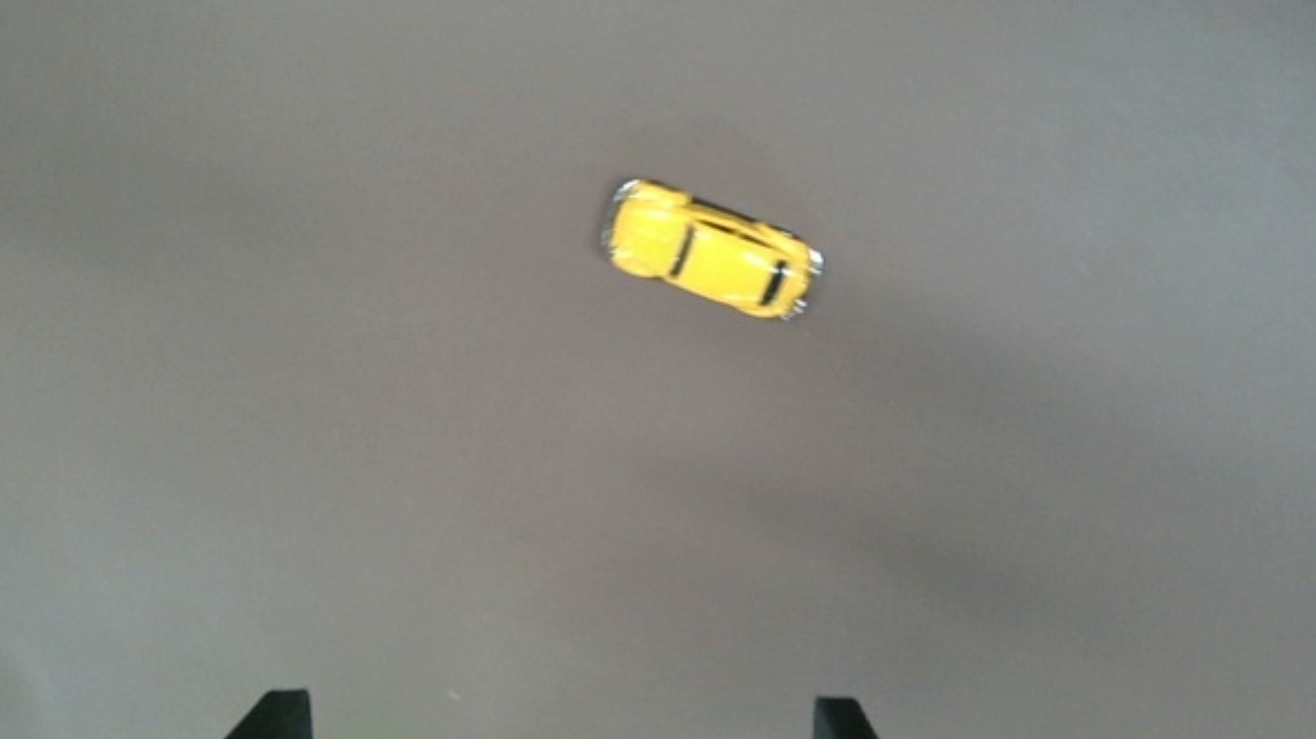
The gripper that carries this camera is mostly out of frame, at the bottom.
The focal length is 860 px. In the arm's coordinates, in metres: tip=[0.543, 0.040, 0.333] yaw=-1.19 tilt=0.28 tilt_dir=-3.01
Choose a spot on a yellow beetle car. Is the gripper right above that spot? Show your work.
Yellow beetle car: at (746, 265)
Going straight down, the gripper lands at: (644, 282)
Offset right in the image ~ 0.053 m
Offset up in the image ~ 0.019 m
Image right, in the arm's axes = (cos(yaw), sin(yaw)) = (cos(-1.19), sin(-1.19)) = (0.372, -0.928)
Image up, in the arm's axes = (-sin(yaw), cos(yaw)) = (0.928, 0.372)
Move = offset right * image right + offset up * image up = 0.053 * (0.372, -0.928) + 0.019 * (0.928, 0.372) = (0.037, -0.042) m
Target = tip + move = (0.543, 0.040) + (0.037, -0.042) = (0.580, -0.002) m
Length of the move = sqrt(0.037**2 + (-0.042)**2) = 0.056 m
Lined up (within 0.02 m)? 0.056 >= 0.02, so no
